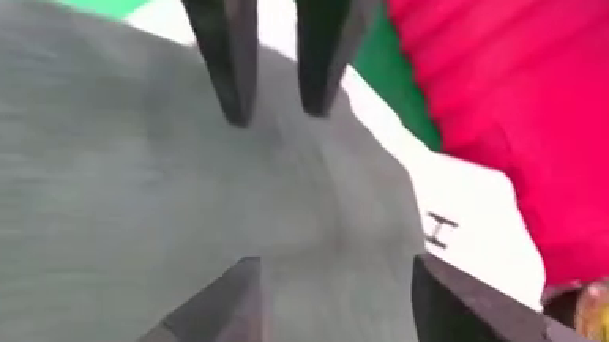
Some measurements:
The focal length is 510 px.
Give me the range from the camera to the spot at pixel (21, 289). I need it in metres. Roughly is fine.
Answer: Its depth is about 0.23 metres.
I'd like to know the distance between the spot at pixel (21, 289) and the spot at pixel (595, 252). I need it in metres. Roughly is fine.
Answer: approx 0.36 metres
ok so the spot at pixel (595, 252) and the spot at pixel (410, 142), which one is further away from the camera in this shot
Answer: The spot at pixel (410, 142), by depth.
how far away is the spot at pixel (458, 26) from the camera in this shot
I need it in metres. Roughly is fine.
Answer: Approximately 0.42 metres.
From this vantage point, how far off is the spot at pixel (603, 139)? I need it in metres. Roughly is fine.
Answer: 0.34 metres, roughly.
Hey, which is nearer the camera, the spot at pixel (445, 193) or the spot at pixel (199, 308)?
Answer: The nearer one is the spot at pixel (199, 308).
